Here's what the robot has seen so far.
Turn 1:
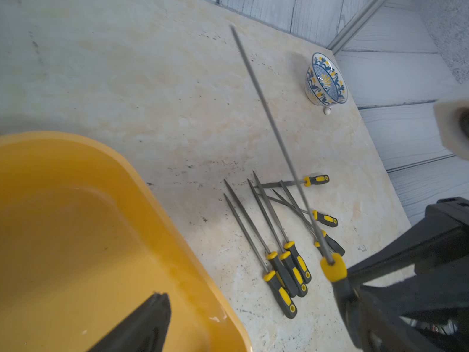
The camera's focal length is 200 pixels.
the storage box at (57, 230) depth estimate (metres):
0.180
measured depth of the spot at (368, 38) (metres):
0.592
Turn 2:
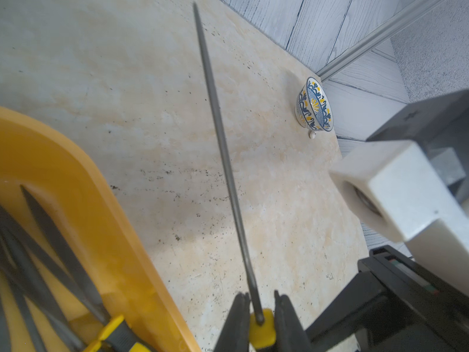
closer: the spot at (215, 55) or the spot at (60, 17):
spot at (60, 17)
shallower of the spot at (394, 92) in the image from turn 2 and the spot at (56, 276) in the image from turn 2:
spot at (56, 276) in the image from turn 2
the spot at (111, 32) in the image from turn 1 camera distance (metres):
0.281
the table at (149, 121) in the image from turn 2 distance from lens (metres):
0.229
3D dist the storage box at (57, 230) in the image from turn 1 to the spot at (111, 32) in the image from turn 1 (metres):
0.239
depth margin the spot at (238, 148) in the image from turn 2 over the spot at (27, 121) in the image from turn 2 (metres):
0.202
